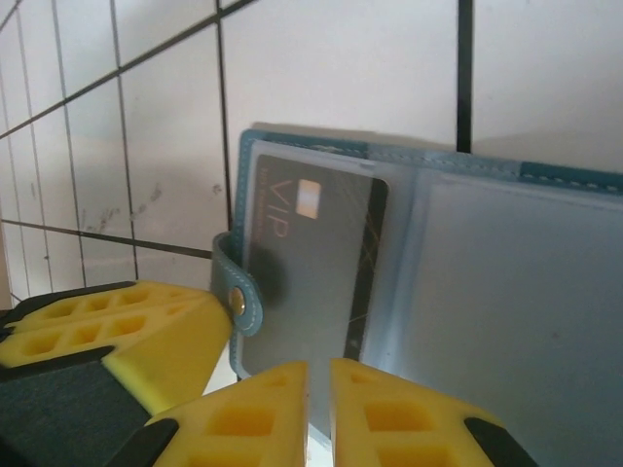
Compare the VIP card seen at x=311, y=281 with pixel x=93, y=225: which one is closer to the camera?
the VIP card seen at x=311, y=281
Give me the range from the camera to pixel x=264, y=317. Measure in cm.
about 14.0 centimeters
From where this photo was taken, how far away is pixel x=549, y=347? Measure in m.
about 0.076 meters
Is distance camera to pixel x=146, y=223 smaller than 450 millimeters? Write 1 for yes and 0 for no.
1
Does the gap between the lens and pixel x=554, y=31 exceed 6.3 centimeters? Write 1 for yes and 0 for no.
1
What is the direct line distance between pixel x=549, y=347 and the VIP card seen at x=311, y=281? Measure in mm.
about 66 millimeters
